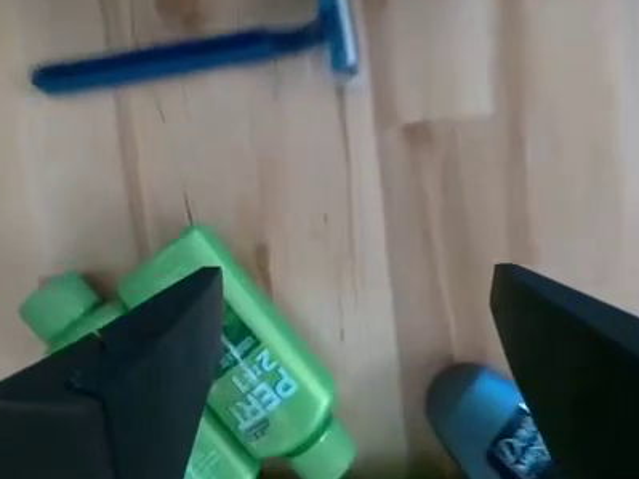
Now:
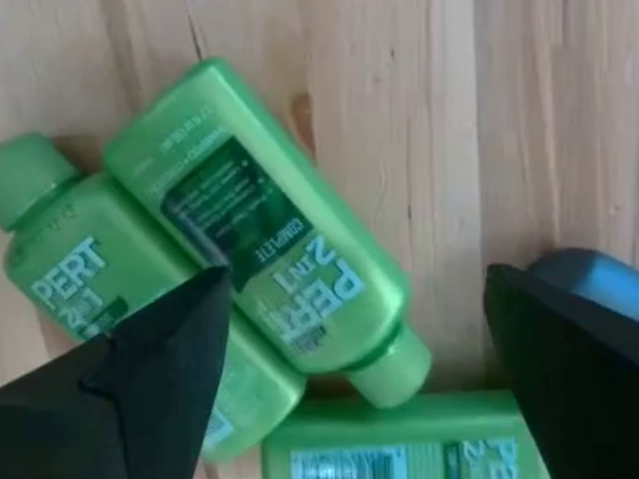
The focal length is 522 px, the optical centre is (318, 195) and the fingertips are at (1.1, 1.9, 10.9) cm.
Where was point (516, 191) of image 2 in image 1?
[421, 316]
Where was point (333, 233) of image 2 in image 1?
[276, 347]
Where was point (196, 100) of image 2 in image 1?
[183, 253]
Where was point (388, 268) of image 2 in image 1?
[319, 374]
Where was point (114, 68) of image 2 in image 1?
[131, 226]
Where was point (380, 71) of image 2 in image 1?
[316, 230]
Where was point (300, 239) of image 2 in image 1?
[251, 352]
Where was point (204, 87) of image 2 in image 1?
[189, 244]
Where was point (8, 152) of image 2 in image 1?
[53, 287]
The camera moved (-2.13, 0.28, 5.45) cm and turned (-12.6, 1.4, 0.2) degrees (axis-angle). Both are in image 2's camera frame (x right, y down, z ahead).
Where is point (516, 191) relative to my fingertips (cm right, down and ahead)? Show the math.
Match in image 1: (421, 316)
Lens distortion: small
Corrected for the turn = (421, 316) rotated by (12.6, -1.4, -0.2) degrees = (406, 199)
Parallax in x = 406 - 516 = -110 px
Pixels from centre = 406 - 318 = 88 px
Depth = (focal length * move right - pixels from centre * move ahead) / parallax = (522 * (-2.13) - 88 * 5.45) / (-110) = (-1111.86 - 479.6) / (-110) = -1591.46 / (-110) = 14.5 cm
Right of the camera = (x - centre x) * depth / focal length = (516 - 318) * 14.5 / 522 = 5.5 cm
Down from the camera = (y - centre y) * depth / focal length = (191 - 195) * 14.5 / 522 = -0.1 cm
From the fingertips = (right, down, depth) - fingertips = (5.5, -0.1, 14.5) - (1.1, 1.9, 10.9) = (4.4, -2.0, 3.6) cm
Between the fingers? no
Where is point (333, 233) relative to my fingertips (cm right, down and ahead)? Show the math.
Match in image 1: (276, 347)
Lens distortion: small
Corrected for the turn = (276, 347) rotated by (12.6, -1.4, -0.2) degrees = (265, 229)
Parallax in x = 265 - 333 = -68 px
Pixels from centre = 265 - 318 = -53 px
Depth = (focal length * move right - pixels from centre * move ahead) / parallax = (522 * (-2.13) - (-53) * 5.45) / (-68) = (-1111.86 - (-288.85)) / (-68) = -823.01 / (-68) = 12.1 cm
Right of the camera = (x - centre x) * depth / focal length = (333 - 318) * 12.1 / 522 = 0.3 cm
Down from the camera = (y - centre y) * depth / focal length = (233 - 195) * 12.1 / 522 = 0.9 cm
From the fingertips = (right, down, depth) - fingertips = (0.3, 0.9, 12.1) - (1.1, 1.9, 10.9) = (-0.8, -1.0, 1.2) cm
Between the fingers? maybe
